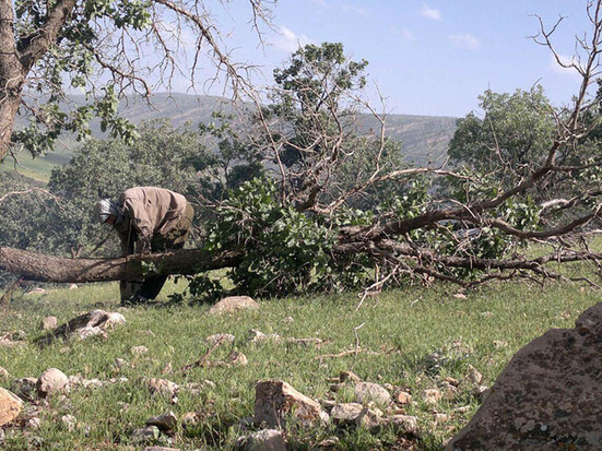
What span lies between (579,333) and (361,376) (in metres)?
2.39

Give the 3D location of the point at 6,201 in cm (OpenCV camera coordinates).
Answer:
(-2046, -167, 4783)

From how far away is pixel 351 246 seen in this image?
10.0m

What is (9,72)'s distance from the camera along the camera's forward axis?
9078 mm

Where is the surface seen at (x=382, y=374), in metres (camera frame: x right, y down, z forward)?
(0.63, 1.14, 5.26)

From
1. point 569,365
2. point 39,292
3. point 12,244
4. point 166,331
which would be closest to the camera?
point 569,365

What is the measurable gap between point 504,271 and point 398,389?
663 centimetres

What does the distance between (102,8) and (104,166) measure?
33.1 metres

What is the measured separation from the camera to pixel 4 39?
9.05 meters

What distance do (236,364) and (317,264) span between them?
4.32 meters

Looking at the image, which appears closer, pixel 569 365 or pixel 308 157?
pixel 569 365

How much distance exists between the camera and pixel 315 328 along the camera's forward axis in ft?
23.5

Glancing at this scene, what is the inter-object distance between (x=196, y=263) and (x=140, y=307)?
49.2 inches

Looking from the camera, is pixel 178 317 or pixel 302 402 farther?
pixel 178 317

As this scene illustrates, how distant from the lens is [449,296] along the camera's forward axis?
9109 millimetres

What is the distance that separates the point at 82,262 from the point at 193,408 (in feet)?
22.4

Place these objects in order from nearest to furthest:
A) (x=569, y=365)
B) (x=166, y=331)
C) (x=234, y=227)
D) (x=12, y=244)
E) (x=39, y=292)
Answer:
(x=569, y=365) → (x=166, y=331) → (x=234, y=227) → (x=39, y=292) → (x=12, y=244)

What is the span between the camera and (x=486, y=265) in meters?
9.94

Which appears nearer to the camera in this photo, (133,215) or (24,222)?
(133,215)

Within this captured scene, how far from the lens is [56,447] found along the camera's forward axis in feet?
12.8

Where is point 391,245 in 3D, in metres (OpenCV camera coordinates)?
(1.33, 0.29, 10.12)

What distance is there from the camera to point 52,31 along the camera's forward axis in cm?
925

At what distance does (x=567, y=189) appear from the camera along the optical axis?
20.6m
